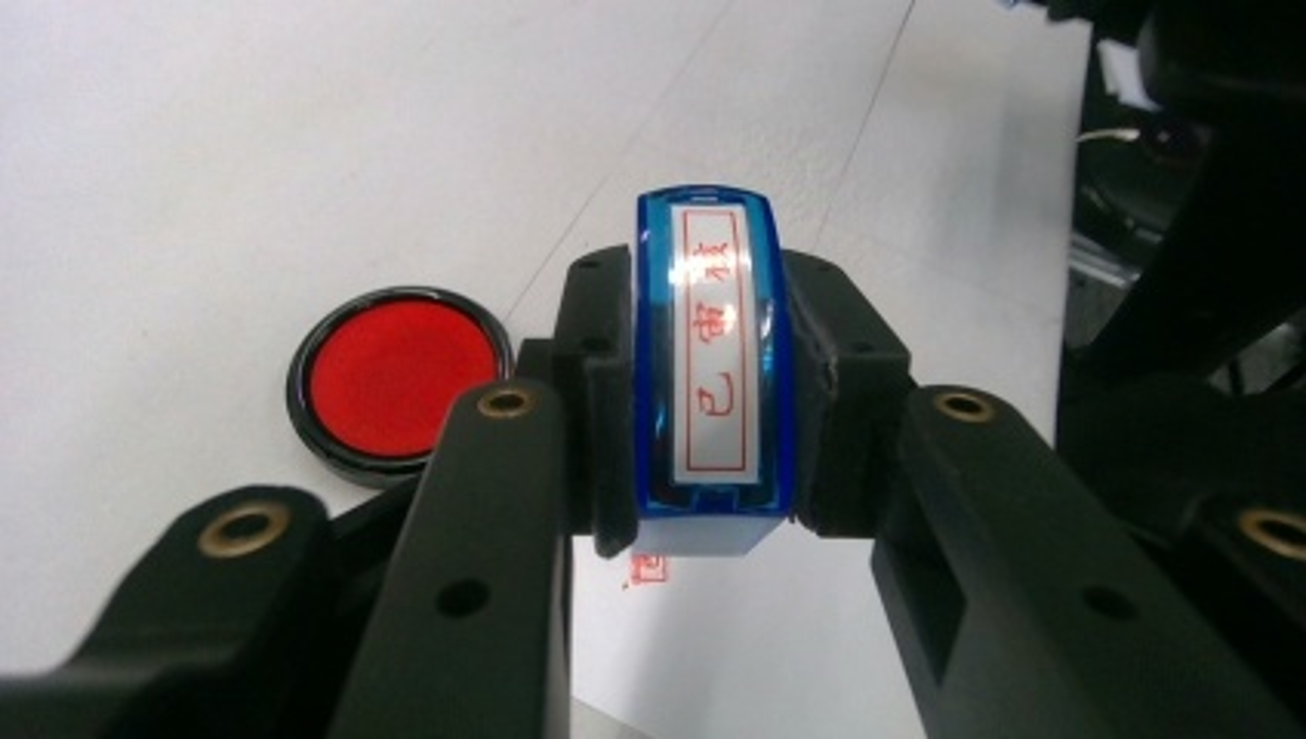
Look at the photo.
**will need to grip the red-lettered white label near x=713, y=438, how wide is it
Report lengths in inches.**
I'd put it at 0.4 in.

